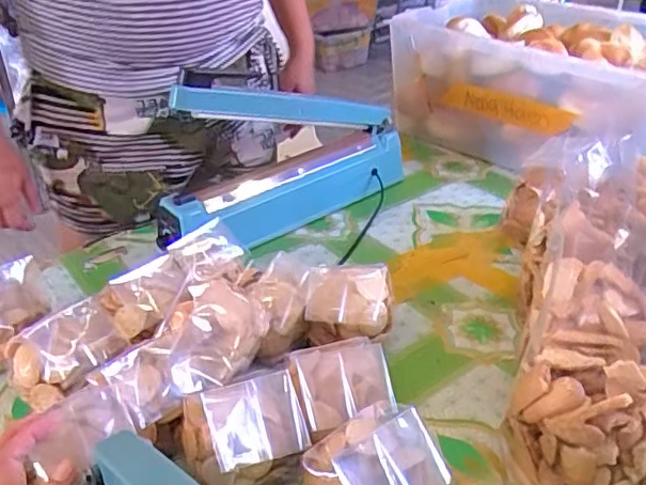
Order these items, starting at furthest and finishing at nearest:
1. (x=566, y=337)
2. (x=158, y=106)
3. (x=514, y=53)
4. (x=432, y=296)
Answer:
(x=514, y=53) → (x=158, y=106) → (x=432, y=296) → (x=566, y=337)

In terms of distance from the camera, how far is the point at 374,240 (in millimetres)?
860

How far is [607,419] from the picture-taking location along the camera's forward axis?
46.8cm

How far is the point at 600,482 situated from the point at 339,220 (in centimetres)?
50.9

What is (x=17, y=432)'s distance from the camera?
0.44m

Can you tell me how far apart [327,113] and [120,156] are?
1.005ft

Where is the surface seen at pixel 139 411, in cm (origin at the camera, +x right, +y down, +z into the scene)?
(-15.1, 13.9, 50.9)

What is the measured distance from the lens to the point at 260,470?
49.0cm

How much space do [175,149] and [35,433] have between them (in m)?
0.54

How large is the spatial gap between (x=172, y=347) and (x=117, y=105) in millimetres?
443

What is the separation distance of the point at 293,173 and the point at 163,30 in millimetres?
249

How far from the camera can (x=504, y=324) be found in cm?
70.7

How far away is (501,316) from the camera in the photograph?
0.72 meters

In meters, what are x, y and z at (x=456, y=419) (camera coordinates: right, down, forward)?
(0.128, 0.170, 0.609)

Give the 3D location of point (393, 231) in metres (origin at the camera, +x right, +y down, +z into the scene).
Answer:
(0.097, -0.016, 0.874)

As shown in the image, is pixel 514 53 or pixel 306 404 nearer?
pixel 306 404

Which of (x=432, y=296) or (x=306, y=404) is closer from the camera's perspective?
(x=306, y=404)

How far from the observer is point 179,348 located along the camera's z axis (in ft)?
1.77

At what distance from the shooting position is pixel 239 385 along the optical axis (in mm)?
496

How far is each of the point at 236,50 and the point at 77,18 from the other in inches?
8.17

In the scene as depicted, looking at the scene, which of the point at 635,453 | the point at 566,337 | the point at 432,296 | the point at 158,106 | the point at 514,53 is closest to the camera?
the point at 635,453

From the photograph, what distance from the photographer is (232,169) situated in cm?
101.4

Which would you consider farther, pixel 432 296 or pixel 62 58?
pixel 62 58
